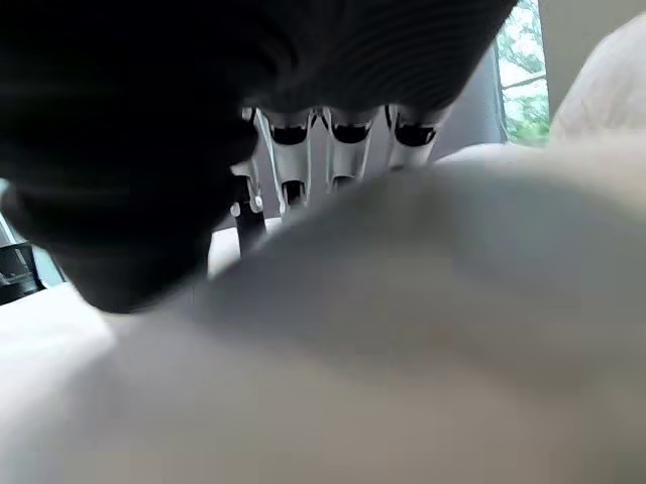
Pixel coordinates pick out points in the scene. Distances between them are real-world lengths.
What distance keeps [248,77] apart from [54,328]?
6.27 inches

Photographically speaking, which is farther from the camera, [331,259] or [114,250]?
[331,259]

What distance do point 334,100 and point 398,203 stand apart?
1.60 inches

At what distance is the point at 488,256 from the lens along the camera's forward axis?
8.1 cm

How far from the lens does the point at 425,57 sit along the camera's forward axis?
0.200 feet

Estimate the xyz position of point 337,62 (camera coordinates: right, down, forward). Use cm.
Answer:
(0.6, -3.7, 6.0)

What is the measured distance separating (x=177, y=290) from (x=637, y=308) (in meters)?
0.11

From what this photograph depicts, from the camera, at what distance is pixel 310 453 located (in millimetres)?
60

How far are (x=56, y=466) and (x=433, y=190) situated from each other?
4.61 inches

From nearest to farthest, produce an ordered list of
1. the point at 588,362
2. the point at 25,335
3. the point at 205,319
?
1. the point at 588,362
2. the point at 205,319
3. the point at 25,335

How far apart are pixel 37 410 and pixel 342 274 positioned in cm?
8.1

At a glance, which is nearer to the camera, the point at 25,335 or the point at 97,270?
the point at 97,270

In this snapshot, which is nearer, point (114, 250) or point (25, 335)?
point (114, 250)

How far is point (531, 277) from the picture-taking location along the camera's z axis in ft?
0.25

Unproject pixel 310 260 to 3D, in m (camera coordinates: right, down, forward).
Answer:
(0.001, 0.001, 0.090)

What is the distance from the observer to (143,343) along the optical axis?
82 mm

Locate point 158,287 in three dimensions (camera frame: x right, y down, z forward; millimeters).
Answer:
(-38, 8, 81)

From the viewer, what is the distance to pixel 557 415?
0.06 meters

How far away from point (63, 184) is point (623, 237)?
124 millimetres

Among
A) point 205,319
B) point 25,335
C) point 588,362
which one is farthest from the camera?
point 25,335

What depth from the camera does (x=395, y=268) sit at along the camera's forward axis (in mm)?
84

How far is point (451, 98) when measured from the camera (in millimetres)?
73

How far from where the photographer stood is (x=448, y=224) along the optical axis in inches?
3.55
